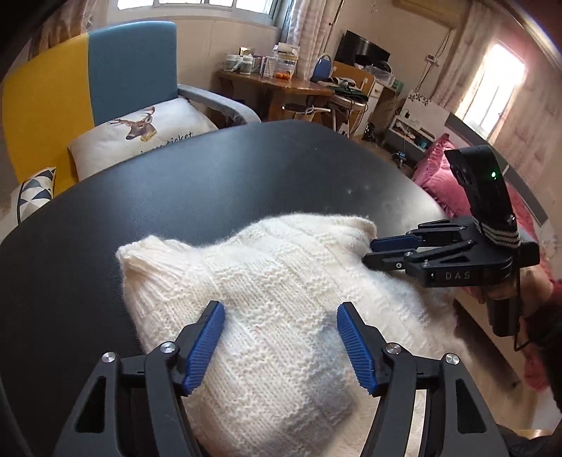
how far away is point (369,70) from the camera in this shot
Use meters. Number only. 1.464
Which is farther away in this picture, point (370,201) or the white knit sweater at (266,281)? point (370,201)
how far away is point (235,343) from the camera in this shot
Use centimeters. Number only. 10.5
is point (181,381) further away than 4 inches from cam no
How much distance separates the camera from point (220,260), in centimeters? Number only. 14.1
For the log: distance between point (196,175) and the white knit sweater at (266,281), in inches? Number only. 10.3
